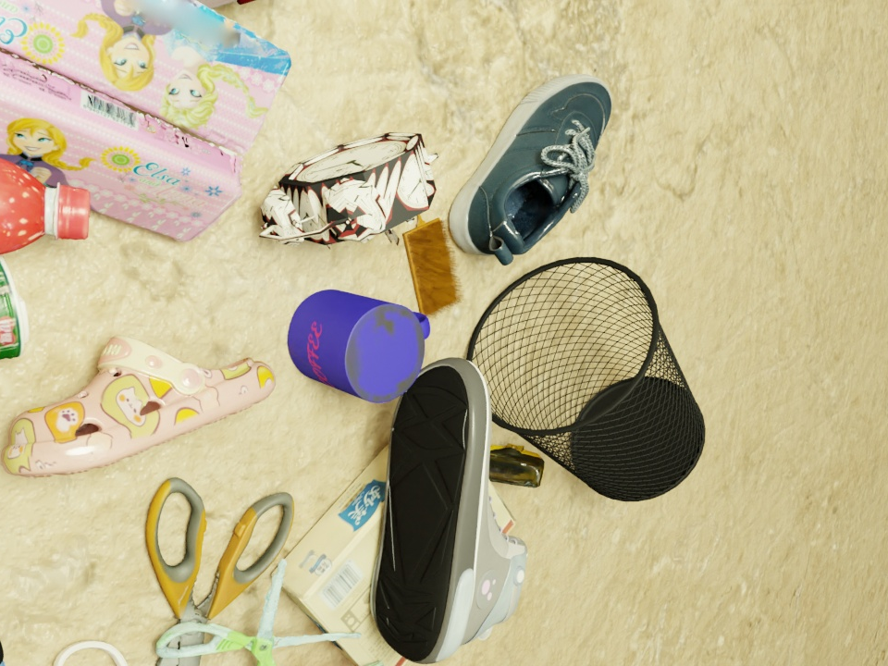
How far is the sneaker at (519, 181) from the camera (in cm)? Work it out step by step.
Edge pixels: (598, 78), (481, 254)
Physical span parallel to the image plane ≈ 19.6 cm
Span in pixels = √((598 − 481)² + (254 − 78)²) = 211 px
Focal length ≈ 850 px
Depth = focal length × physical span / span in pixels = 850 × 19.6 / 211 = 79.0 cm
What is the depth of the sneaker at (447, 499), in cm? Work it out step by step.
Edge pixels: (468, 360), (429, 663)
Physical span parallel to the image plane ≈ 26.6 cm
Span in pixels = √((468 − 429)² + (663 − 360)²) = 305 px
Depth = focal length × physical span / span in pixels = 850 × 26.6 / 305 = 74.1 cm
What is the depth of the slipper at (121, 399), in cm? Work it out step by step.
Edge pixels: (4, 468), (264, 364)
Physical span parallel to the image plane ≈ 19.6 cm
Span in pixels = √((264 − 4)² + (468 − 364)²) = 280 px
Depth = focal length × physical span / span in pixels = 850 × 19.6 / 280 = 59.5 cm
